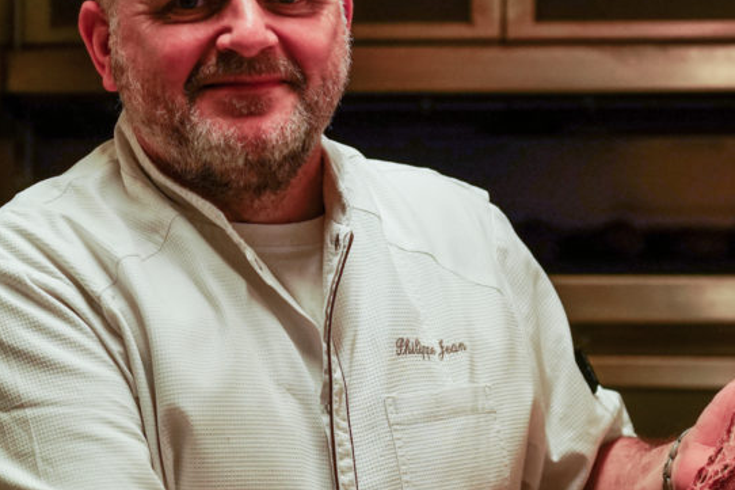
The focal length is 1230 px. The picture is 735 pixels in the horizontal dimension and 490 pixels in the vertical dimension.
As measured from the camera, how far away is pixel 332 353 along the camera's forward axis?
1203 millimetres

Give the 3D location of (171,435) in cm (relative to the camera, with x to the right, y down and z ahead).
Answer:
(-18, 17, 113)

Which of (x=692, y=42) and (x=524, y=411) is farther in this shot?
(x=692, y=42)

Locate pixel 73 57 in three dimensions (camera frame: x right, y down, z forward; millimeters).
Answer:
(-548, -349, 2322)

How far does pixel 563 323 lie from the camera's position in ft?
4.70

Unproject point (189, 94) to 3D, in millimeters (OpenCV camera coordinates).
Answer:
(-171, -144, 1189)

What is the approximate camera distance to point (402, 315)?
1.27 metres

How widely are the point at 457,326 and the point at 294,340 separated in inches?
7.7

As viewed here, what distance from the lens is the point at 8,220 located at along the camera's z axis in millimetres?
1192

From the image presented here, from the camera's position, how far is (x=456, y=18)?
7.56 ft

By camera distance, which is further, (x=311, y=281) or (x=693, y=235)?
(x=693, y=235)

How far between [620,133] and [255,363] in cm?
162

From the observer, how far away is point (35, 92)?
2311 millimetres

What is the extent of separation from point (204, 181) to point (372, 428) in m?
0.29

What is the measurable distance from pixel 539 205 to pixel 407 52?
0.58 m

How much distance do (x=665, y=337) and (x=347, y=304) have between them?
46.4 inches

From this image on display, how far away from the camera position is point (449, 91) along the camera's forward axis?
229 centimetres

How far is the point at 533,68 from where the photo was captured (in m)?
2.25

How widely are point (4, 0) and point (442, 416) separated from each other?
1.49 metres

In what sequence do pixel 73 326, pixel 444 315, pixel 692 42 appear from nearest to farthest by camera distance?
pixel 73 326
pixel 444 315
pixel 692 42

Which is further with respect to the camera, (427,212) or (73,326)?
(427,212)

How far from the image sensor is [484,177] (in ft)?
8.91

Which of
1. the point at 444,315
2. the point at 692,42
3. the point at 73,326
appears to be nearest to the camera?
the point at 73,326
